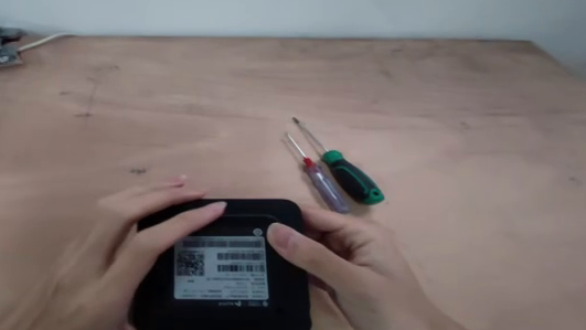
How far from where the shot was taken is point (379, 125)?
46.9 centimetres

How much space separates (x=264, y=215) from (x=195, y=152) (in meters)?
0.167

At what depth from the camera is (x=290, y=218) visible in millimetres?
241

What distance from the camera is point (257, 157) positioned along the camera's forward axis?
0.387m

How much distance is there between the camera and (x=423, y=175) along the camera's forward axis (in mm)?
437

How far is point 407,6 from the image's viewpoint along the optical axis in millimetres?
577

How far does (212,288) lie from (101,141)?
0.235m

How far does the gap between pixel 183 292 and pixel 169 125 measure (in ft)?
0.783

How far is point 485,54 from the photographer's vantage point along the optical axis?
2.150ft

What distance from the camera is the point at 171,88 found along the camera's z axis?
1.352 ft

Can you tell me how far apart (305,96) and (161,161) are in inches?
8.81

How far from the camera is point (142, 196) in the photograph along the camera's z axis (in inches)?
7.89

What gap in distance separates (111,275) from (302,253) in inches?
4.30

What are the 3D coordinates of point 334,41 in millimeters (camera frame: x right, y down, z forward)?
(64, -264, 576)

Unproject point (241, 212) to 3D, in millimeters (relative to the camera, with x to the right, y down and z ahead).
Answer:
(-35, 41, 232)

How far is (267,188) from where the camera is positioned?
1.214 feet

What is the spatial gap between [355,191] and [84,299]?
0.900 feet

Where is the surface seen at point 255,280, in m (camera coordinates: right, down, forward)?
(-0.025, 0.093, 0.226)
